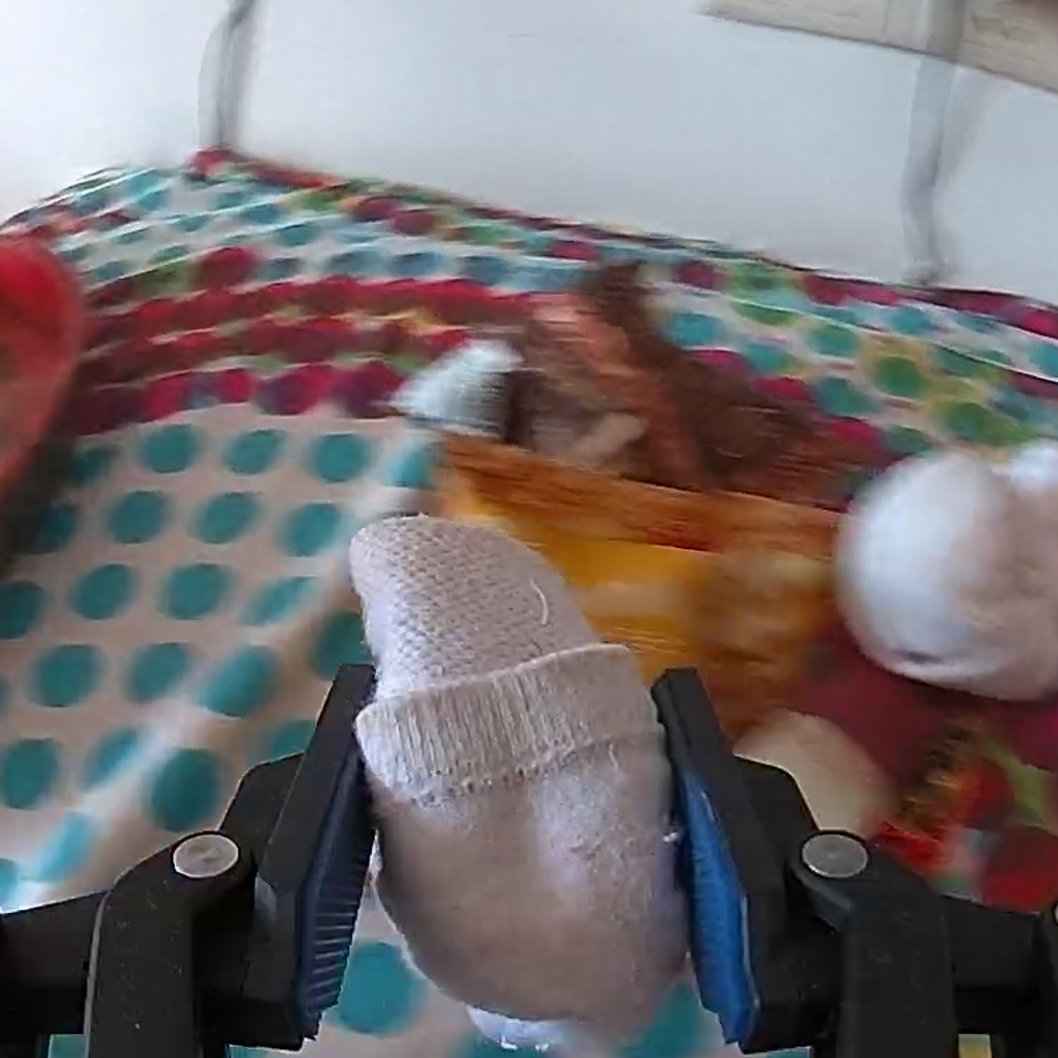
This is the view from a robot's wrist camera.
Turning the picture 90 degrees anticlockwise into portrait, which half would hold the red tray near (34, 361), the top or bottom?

bottom

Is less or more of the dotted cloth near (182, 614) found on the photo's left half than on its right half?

more

